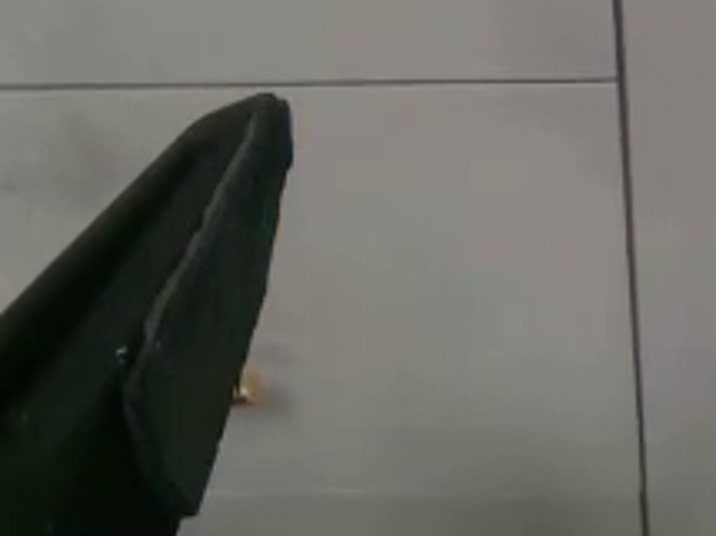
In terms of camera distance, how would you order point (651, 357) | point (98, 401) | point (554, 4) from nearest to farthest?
1. point (98, 401)
2. point (554, 4)
3. point (651, 357)

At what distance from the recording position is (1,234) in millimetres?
397

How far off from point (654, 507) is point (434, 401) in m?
0.13

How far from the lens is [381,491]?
19.94 inches

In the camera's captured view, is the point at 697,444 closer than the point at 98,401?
No

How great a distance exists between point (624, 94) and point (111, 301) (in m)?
0.24

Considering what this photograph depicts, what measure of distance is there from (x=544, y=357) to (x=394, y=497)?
0.427ft

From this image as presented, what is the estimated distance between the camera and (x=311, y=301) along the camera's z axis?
404 mm

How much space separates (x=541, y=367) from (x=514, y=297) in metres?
0.04

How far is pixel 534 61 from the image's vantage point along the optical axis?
0.30m

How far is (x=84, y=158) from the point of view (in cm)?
36.1

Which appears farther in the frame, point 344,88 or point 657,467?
point 657,467

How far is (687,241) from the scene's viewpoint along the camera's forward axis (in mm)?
351

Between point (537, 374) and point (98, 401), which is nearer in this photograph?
point (98, 401)

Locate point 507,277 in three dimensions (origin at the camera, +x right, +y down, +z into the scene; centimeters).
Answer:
(5.2, 0.4, 37.8)

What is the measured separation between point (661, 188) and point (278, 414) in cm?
19.9

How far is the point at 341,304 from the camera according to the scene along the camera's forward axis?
40.2 centimetres

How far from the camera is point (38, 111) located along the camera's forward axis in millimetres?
348

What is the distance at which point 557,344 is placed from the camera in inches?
15.96

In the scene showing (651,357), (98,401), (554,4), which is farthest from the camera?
(651,357)

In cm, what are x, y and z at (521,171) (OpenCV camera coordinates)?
(5.1, -3.0, 33.8)

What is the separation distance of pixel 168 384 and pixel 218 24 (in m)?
0.23

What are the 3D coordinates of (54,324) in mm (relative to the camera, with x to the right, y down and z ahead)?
(-23, 4, 95)
